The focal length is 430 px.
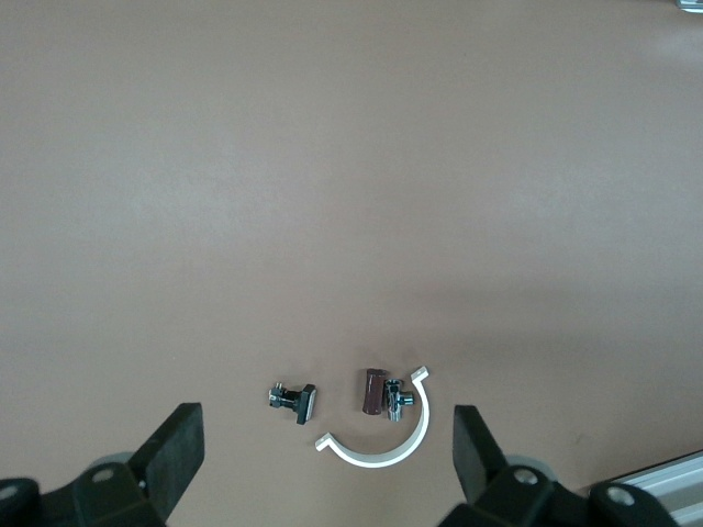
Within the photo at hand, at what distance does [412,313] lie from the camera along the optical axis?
2.076 feet

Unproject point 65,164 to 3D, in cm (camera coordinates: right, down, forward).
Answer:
(-41.4, -14.9, 60.3)

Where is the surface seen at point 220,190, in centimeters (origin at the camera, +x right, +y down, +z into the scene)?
(-19.4, -11.2, 61.2)

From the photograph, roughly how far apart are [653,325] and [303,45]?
0.667m

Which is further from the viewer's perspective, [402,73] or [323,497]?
[323,497]

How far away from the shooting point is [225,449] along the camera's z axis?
63.9 cm

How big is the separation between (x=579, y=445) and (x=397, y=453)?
0.287 meters

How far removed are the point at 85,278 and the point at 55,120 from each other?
227 mm

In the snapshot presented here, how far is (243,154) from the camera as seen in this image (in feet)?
1.998

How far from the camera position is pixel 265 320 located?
0.628 meters

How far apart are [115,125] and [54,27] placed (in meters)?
0.153

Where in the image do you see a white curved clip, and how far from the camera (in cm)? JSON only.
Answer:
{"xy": [383, 459], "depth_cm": 63.3}

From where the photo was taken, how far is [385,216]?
0.622 m

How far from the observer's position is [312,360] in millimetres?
634

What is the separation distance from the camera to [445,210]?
2.046 feet

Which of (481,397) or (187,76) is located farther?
(481,397)

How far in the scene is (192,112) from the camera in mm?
603
